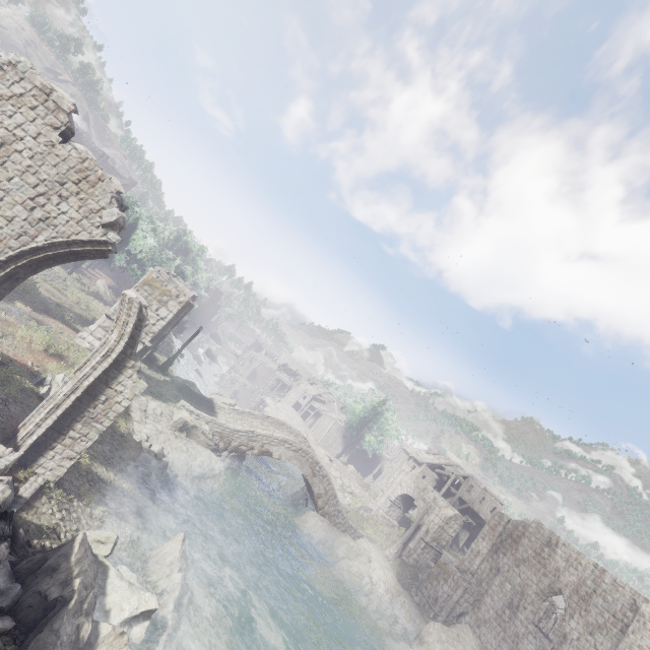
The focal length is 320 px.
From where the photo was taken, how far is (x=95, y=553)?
9.18 metres

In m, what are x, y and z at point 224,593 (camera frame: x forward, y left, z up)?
(13.82, 4.25, -11.42)

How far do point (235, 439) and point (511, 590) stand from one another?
73.6ft

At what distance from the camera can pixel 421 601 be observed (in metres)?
24.3

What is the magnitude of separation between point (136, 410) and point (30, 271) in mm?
10870

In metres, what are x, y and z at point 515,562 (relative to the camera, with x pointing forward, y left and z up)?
(24.05, -14.09, -17.55)

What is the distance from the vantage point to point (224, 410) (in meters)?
26.8

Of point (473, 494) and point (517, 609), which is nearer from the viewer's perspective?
point (517, 609)

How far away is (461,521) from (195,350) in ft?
183

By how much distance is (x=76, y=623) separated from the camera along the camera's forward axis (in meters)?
6.82

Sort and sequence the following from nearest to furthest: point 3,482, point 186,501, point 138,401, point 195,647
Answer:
point 3,482 < point 195,647 < point 186,501 < point 138,401

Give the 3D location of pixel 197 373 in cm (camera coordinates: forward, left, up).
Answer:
(4534, 1778, -673)

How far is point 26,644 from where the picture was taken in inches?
246

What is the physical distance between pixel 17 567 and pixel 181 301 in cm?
1423

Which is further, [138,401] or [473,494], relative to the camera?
[473,494]

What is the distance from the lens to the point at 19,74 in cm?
796

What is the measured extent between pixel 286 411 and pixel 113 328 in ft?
169

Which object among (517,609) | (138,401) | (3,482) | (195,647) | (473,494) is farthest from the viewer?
(473,494)

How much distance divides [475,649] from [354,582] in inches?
309

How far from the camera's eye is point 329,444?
5900 centimetres

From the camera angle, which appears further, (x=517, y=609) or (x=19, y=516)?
(x=517, y=609)

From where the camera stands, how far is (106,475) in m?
12.3

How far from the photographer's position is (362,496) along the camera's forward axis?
38.4 meters
